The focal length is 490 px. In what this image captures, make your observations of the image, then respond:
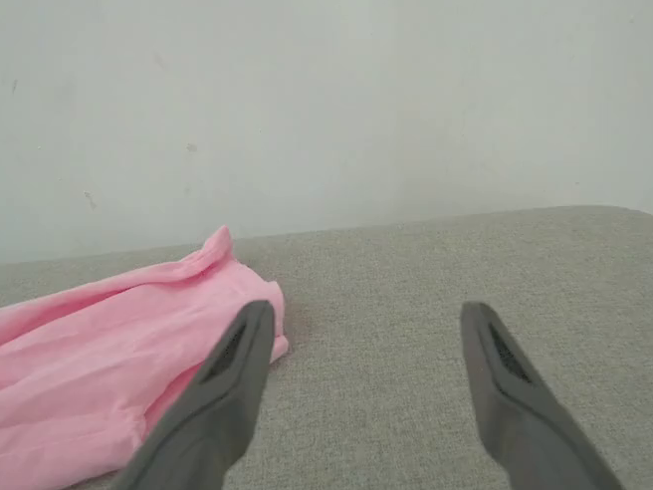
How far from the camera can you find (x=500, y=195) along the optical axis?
576 millimetres

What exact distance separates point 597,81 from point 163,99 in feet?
1.496

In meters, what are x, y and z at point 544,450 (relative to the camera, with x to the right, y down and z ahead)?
(0.032, 0.031, 0.068)

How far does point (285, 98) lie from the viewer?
52.0 centimetres

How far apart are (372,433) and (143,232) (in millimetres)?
433

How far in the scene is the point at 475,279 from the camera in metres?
0.343

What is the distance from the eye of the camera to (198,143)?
53.7cm

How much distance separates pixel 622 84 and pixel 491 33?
16.7 cm

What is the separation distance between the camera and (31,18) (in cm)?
48.4

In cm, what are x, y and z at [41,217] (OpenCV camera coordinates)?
(-30.9, -2.8, 56.6)

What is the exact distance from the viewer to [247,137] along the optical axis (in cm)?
53.6

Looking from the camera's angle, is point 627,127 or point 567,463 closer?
point 567,463

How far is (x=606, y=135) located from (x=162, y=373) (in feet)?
1.770

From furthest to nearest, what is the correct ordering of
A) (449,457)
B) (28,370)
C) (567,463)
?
(28,370) > (449,457) > (567,463)

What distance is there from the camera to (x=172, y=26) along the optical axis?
0.490 meters

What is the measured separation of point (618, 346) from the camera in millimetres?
265

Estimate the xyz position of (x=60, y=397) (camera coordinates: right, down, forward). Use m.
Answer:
(-0.130, 0.075, 0.246)

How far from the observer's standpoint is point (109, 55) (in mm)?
500

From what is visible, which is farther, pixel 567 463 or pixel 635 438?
pixel 635 438

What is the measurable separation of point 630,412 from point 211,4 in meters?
0.473

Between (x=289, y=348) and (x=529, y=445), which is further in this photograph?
(x=289, y=348)

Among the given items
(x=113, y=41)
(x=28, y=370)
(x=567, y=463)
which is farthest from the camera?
(x=113, y=41)

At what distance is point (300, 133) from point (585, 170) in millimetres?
339
